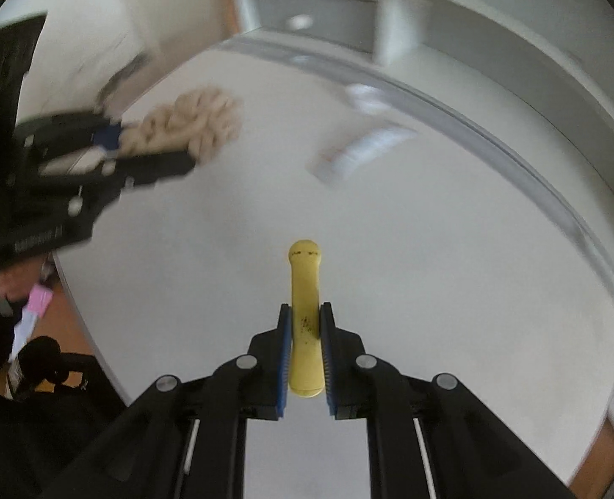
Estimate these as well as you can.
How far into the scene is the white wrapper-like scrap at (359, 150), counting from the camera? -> 0.214 metres
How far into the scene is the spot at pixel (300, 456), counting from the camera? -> 0.138 metres
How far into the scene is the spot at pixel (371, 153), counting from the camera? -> 0.213 metres
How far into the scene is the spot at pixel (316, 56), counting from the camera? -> 0.273 metres
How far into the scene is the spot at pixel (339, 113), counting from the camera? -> 0.232 metres
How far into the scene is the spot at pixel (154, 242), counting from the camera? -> 0.199 metres
